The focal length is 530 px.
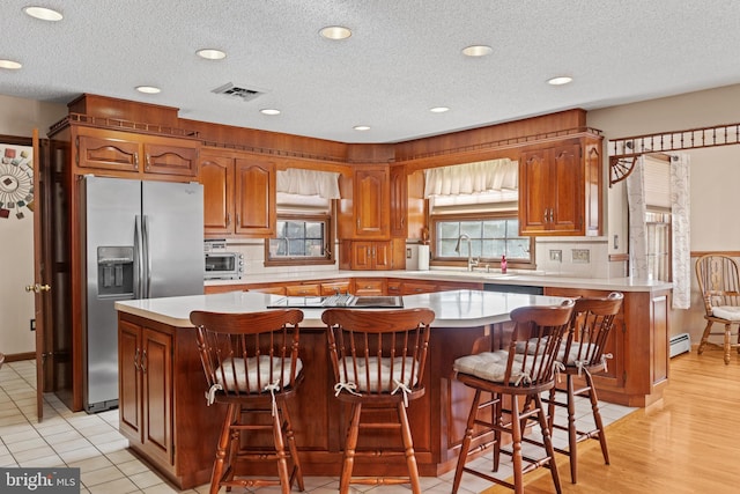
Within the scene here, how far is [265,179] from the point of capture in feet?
18.4

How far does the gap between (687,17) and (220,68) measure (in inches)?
109

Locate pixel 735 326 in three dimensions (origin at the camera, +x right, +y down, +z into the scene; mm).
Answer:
(4275, 932, 6227)

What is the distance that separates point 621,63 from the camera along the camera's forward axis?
347 centimetres

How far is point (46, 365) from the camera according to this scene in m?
4.53

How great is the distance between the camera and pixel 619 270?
4.84 meters

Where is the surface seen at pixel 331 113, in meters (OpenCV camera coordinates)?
(-0.35, -1.20, 4.82)

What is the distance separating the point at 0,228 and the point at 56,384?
89.9 inches

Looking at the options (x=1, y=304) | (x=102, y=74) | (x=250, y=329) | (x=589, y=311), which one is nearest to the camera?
(x=250, y=329)

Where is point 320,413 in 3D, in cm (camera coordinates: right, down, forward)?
(-26, 87, 279)

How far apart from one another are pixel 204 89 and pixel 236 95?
252 mm

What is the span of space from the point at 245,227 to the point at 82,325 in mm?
1846

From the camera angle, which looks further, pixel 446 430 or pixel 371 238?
pixel 371 238

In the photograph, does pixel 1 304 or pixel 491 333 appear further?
pixel 1 304

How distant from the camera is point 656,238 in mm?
6023

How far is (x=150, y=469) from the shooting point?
2.92 metres

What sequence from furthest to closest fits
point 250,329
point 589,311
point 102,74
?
point 102,74 > point 589,311 > point 250,329

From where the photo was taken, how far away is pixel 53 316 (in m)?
4.42

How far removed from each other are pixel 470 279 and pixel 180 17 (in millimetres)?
3319

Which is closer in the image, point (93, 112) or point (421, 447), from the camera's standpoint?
point (421, 447)

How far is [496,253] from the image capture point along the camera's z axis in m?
5.93

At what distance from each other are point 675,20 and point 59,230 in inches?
180

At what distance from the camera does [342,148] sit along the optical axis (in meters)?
6.29
